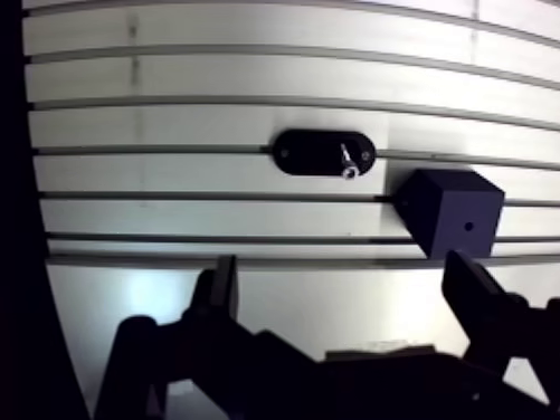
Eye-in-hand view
- Figure out whether the dark blue block located at 456,210 or point 537,256 is nearer the camera.
- the dark blue block located at 456,210
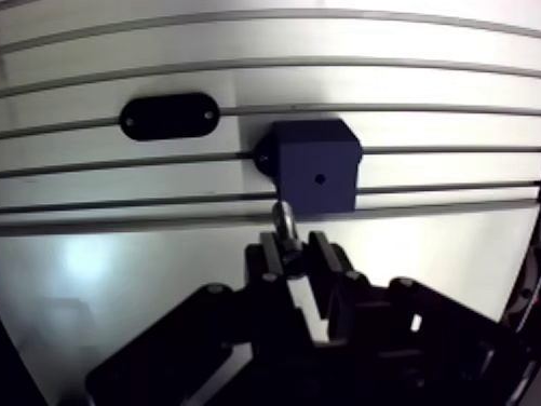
- Figure out whether the tabletop located at 88,259 or the black holder located at 170,117 is nearer the camera.
- the black holder
